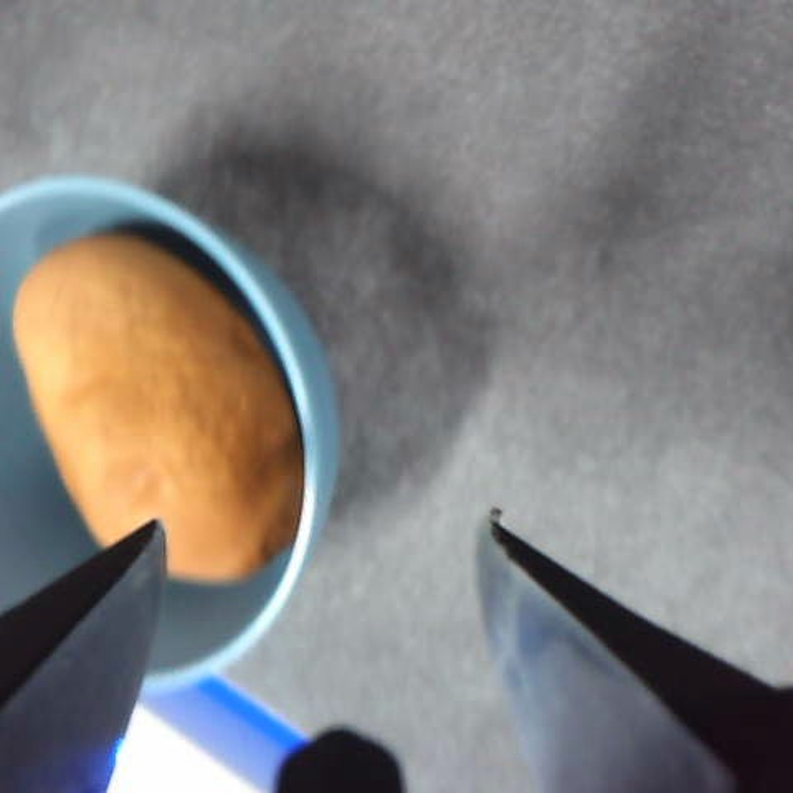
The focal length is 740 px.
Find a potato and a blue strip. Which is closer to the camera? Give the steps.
Potato: pixel (164, 408), depth ≈ 16.6 cm
Blue strip: pixel (212, 711), depth ≈ 24.9 cm
Compare the depths: 16.6 < 24.9
Answer: potato
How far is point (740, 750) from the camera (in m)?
0.067
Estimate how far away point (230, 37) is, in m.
0.208
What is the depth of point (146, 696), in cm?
26.0
